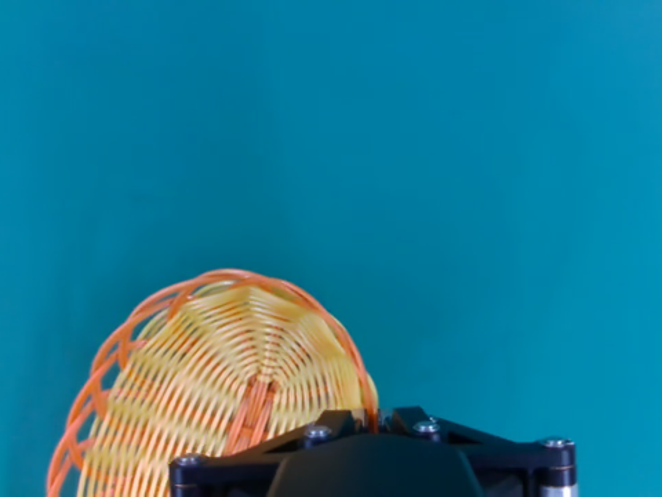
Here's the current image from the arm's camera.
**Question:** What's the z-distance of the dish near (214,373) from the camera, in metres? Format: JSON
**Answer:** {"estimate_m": 0.255}

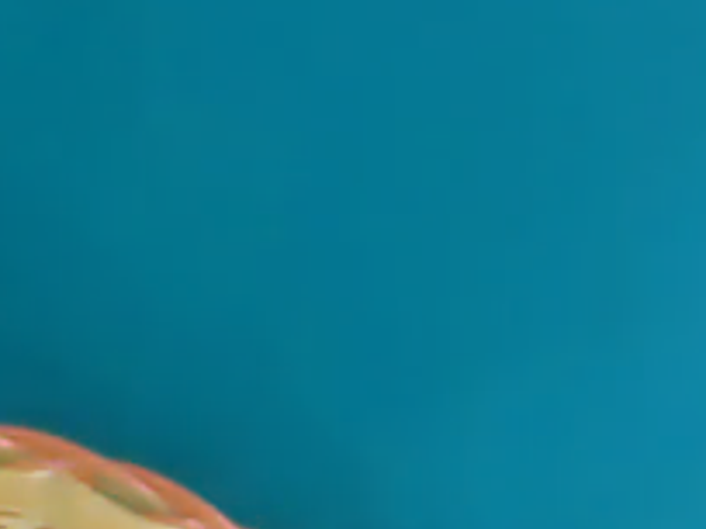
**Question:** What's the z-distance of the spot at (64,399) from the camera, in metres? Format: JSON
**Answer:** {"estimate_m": 0.364}

